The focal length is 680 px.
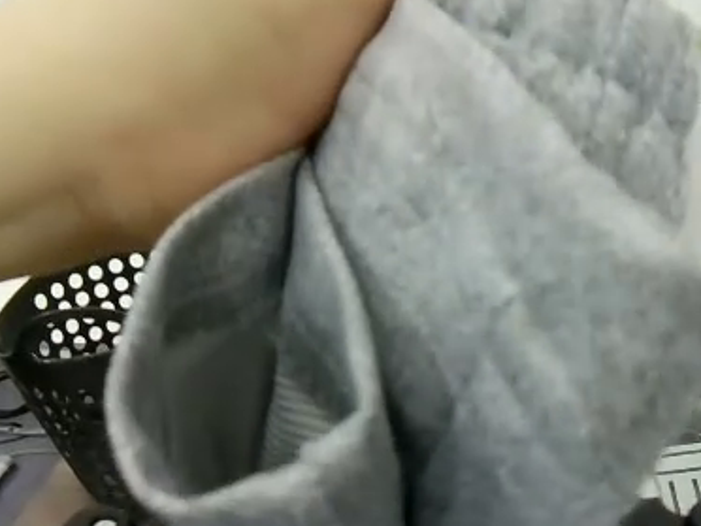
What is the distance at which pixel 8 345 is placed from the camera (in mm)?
529

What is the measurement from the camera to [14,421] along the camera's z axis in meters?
2.115

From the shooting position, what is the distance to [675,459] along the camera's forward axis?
730 mm

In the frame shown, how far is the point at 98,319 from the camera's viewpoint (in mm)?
668

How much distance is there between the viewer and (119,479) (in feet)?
1.783

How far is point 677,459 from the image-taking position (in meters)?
0.730

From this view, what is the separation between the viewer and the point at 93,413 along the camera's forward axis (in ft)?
1.608

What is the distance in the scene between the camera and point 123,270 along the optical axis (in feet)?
2.287
